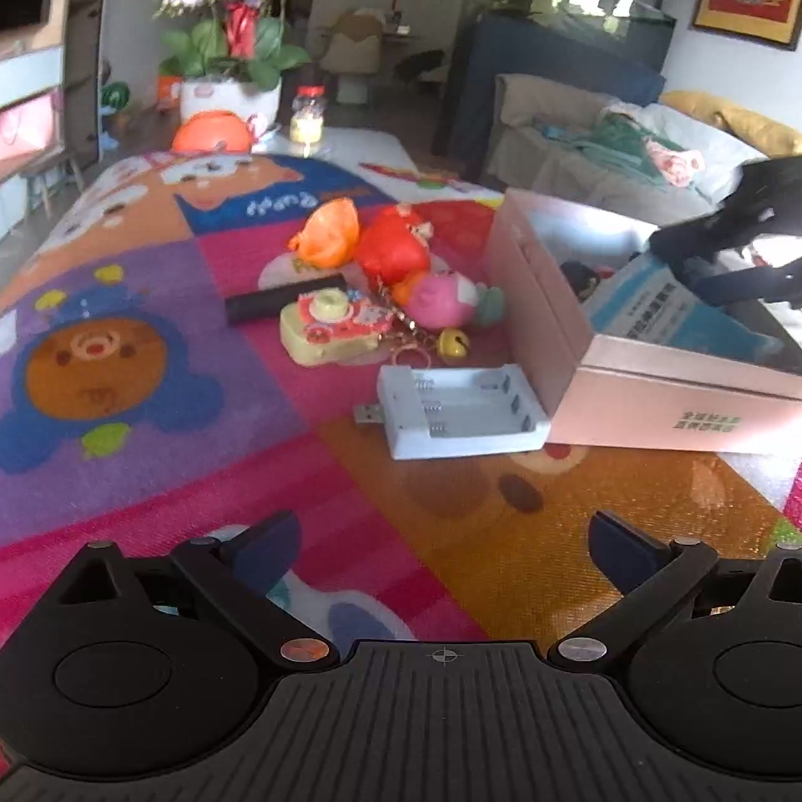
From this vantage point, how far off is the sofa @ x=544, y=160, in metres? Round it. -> 1.35 m.
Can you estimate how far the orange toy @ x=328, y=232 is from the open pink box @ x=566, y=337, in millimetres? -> 185 mm.
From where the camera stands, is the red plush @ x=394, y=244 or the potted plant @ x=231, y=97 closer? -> The red plush.
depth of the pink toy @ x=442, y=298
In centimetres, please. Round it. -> 25 cm.
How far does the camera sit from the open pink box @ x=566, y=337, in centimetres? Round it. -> 21 cm.
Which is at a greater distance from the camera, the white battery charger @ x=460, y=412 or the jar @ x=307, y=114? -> The jar.
